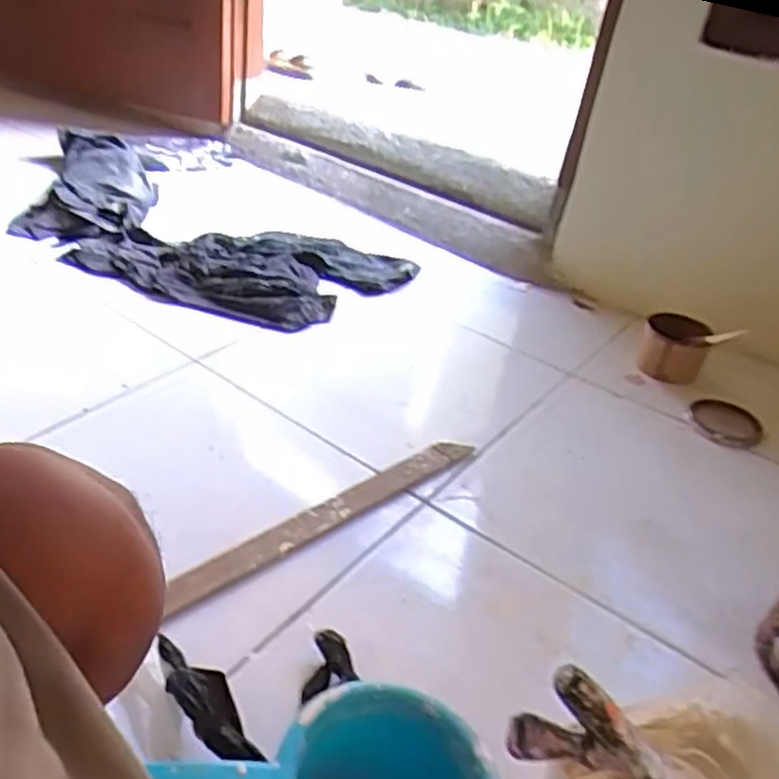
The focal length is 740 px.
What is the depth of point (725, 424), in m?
1.034
